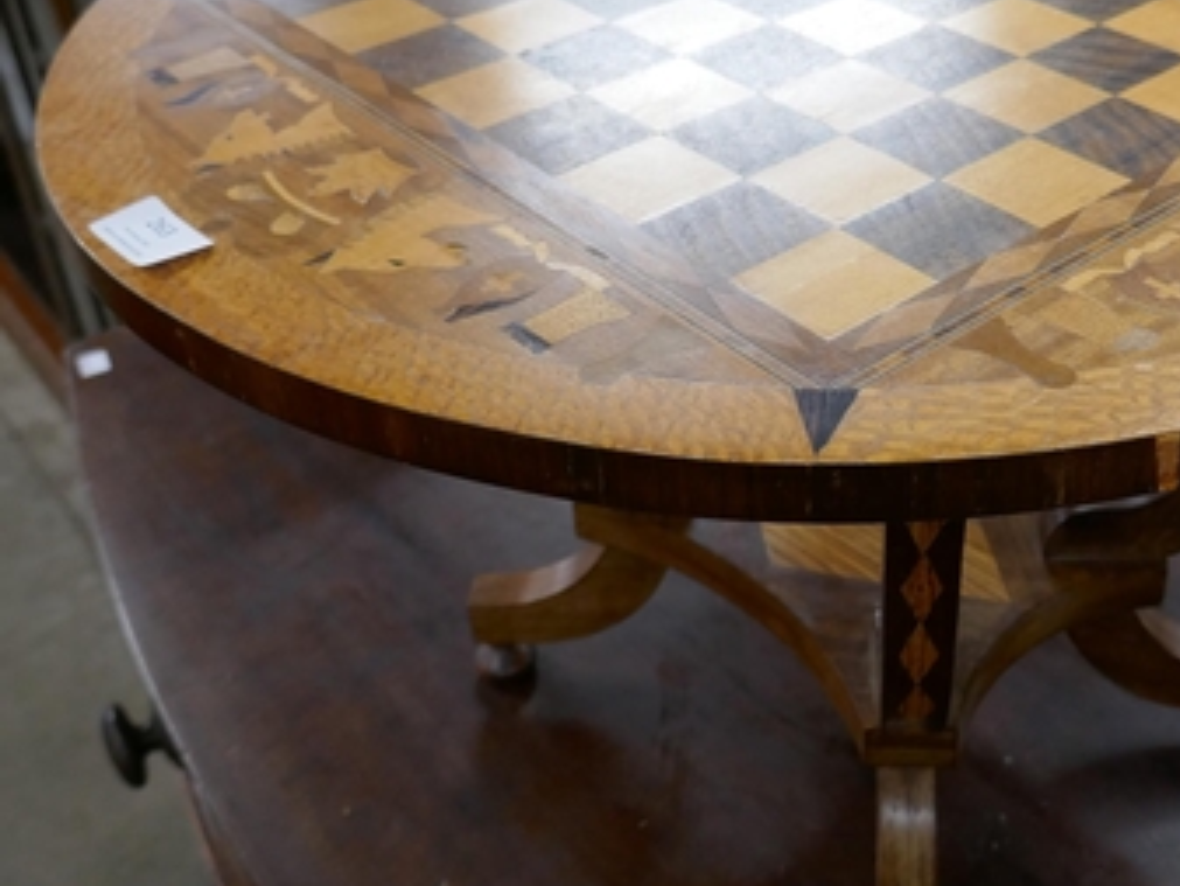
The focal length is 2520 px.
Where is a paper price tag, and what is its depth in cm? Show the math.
Location: (148, 232)
Edge pixels: (92, 225), (211, 243)
Size in pixels = √((211 − 92)² + (243 − 225)²) = 120 px
True size ≈ 4.9 cm
Distance from the camera = focal length × true size ÷ size in pixels = 2520 × 4.9 ÷ 120 = 102.9 cm
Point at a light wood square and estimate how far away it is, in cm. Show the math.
Location: (835, 281)
Edge pixels: (737, 281), (929, 281)
Size in pixels = 929 − 737 = 192 px
True size ≈ 7.6 cm
Distance from the camera = focal length × true size ÷ size in pixels = 2520 × 7.6 ÷ 192 = 99.8 cm
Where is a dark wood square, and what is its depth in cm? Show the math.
Location: (940, 229)
Edge pixels: (845, 229), (1031, 232)
Size in pixels = √((1031 − 845)² + (232 − 229)²) = 186 px
True size ≈ 7.5 cm
Distance from the camera = focal length × true size ÷ size in pixels = 2520 × 7.5 ÷ 186 = 101.6 cm
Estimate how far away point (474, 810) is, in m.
1.273
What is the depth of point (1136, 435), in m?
0.910
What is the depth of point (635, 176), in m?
1.063
